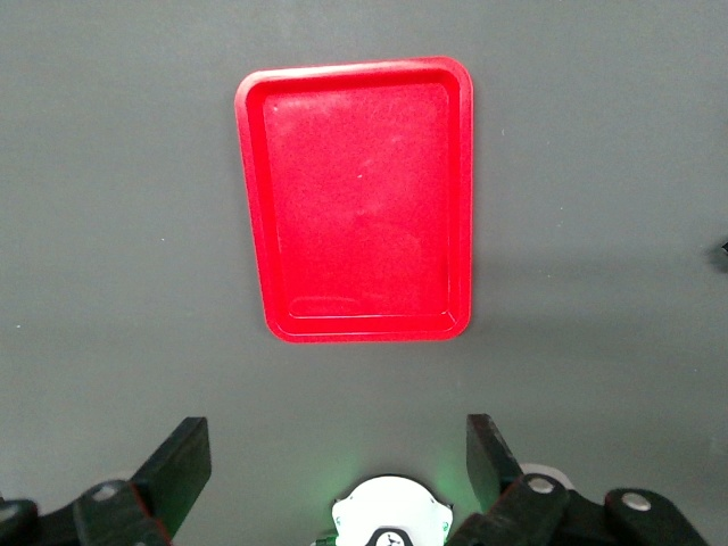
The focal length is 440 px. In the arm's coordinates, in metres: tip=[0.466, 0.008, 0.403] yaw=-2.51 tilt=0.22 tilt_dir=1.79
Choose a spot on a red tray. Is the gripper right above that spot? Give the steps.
Red tray: pixel (357, 150)
Where the gripper would land: (388, 232)
Offset right in the picture ≈ -0.036 m
Offset up in the picture ≈ 0.100 m
Picture right, in the arm's axes = (cos(yaw), sin(yaw)) = (cos(-2.51), sin(-2.51)) = (-0.807, -0.590)
Picture up, in the arm's axes = (-sin(yaw), cos(yaw)) = (0.590, -0.807)
Move = offset right × picture right + offset up × picture up = -0.036 × (-0.807, -0.590) + 0.100 × (0.590, -0.807) = (0.088, -0.059) m
Goal = tip + move = (0.466, 0.008) + (0.088, -0.059) = (0.554, -0.051) m
Length of the move = √(0.088² + (-0.059)²) = 0.106 m
Lined up (within 0.02 m)? 0.106 ≥ 0.02, so no
